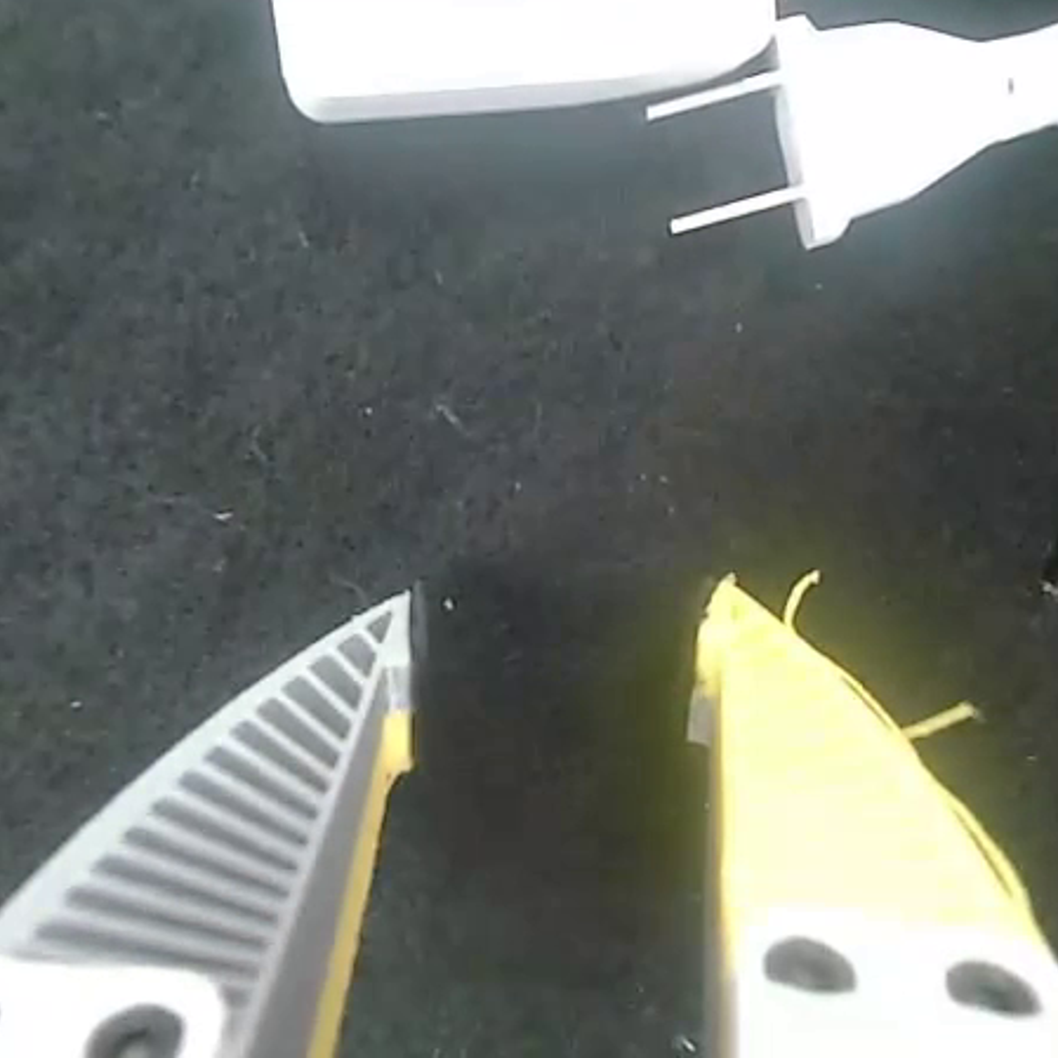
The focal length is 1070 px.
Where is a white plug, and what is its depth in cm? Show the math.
Location: (887, 104)
Opposite edges: (854, 26), (932, 182)
Apparent span = √((932 - 854)² + (182 - 26)²) = 174 px
Physical span ≈ 1.8 cm
Distance from the camera = focal length · physical span / apparent span = 1070 · 1.8 / 174 = 11.1 cm
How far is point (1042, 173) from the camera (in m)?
0.13
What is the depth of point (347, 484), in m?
0.12
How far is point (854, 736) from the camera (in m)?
0.10
